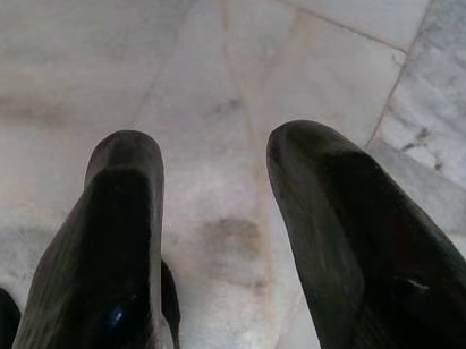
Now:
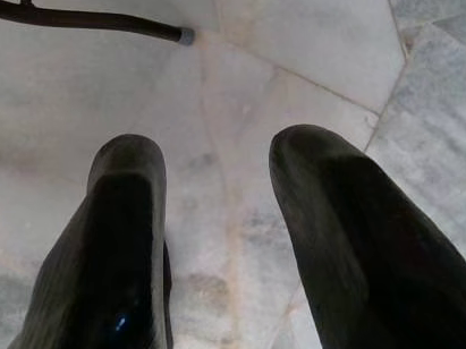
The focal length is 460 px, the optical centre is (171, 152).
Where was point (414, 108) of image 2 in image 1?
[443, 43]
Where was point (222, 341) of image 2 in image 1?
[256, 285]
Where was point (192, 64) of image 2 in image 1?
[214, 12]
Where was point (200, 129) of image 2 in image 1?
[224, 75]
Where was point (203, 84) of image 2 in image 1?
[226, 31]
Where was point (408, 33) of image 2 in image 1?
out of view
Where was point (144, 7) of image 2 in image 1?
out of view
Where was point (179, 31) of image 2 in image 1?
out of view
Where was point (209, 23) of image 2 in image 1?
out of view
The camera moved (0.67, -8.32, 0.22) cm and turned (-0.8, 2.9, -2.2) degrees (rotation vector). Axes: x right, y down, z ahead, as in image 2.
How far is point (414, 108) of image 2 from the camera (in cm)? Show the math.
Match in image 1: (443, 43)
Lens distortion: small
Corrected for the turn = (443, 43) rotated by (0.8, -2.9, 2.2) degrees = (417, 49)
Disparity in y = 49 - 108 = -59 px
Pixels from centre = 49 - 152 = -103 px
Depth = (focal length · move down - pixels from centre · move ahead) / disparity = (460 · (-8.32) - (-103) · 0.22) / (-59) = (-3827.2 - (-22.66)) / (-59) = -3804.54 / (-59) = 64.5 cm
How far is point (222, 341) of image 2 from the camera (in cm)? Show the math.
Match in image 1: (256, 285)
Lens distortion: small
Corrected for the turn = (256, 285) rotated by (0.8, -2.9, 2.2) degrees = (227, 280)
Disparity in y = 280 - 341 = -61 px
Pixels from centre = 280 - 152 = 128 px
Depth = (focal length · move down - pixels from centre · move ahead) / disparity = (460 · (-8.32) - 128 · 0.22) / (-61) = (-3827.2 - 28.16) / (-61) = -3855.36 / (-61) = 63.2 cm
